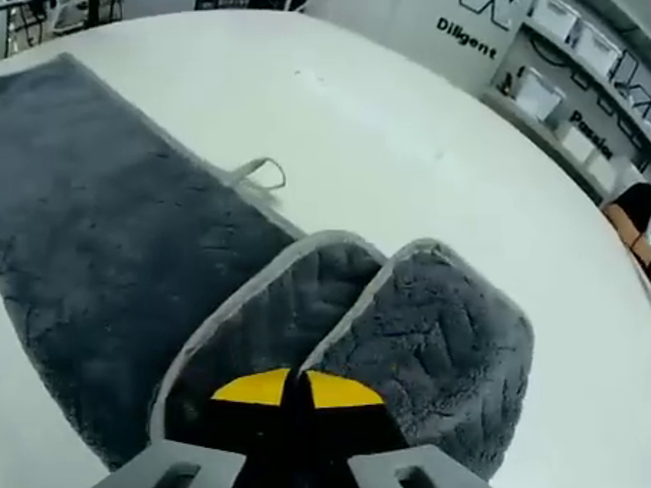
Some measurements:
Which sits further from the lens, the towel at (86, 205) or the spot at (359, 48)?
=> spot at (359, 48)
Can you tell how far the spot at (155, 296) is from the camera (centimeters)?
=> 12.9
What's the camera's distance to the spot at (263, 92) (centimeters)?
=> 31.9
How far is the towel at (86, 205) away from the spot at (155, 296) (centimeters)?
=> 7.6
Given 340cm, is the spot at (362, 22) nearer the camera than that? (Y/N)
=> Y
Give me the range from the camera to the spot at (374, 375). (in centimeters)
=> 12.5
